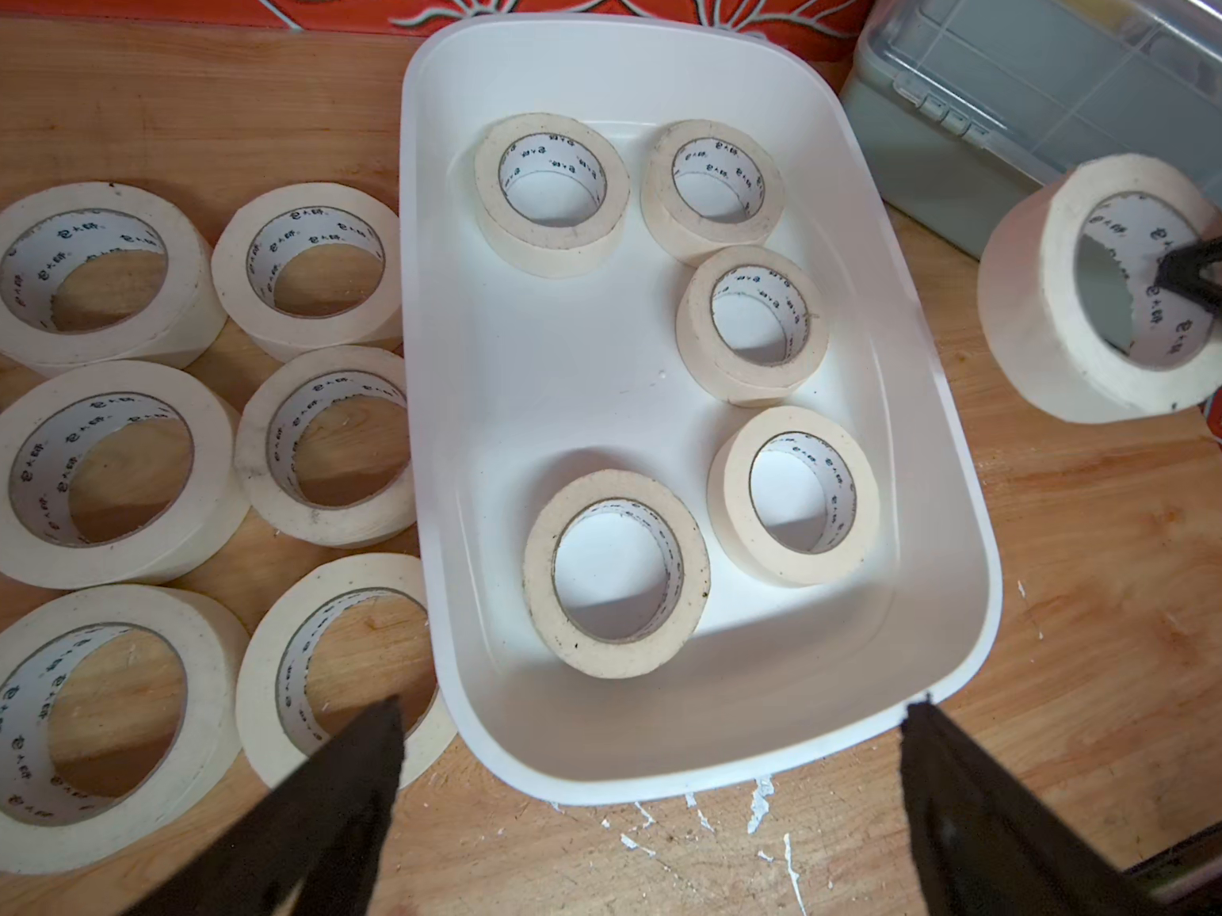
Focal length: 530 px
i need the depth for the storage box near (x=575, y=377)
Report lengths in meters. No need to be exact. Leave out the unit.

0.39

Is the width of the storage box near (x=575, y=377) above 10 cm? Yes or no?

yes

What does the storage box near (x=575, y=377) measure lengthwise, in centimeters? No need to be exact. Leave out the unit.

47

